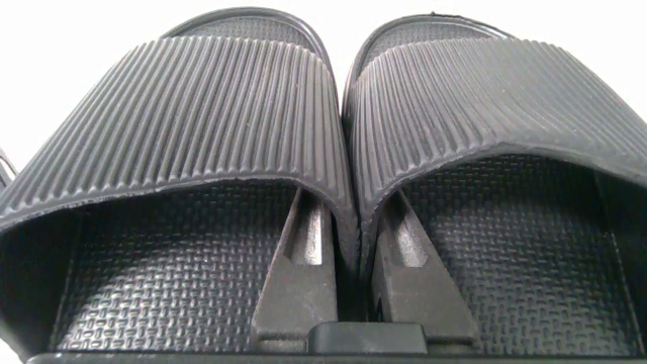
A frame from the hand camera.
- point [221, 24] depth: 0.137 m
- point [607, 62] camera distance: 0.368 m
- point [542, 19] distance to camera: 0.393 m
- depth at point [611, 67]: 0.366 m
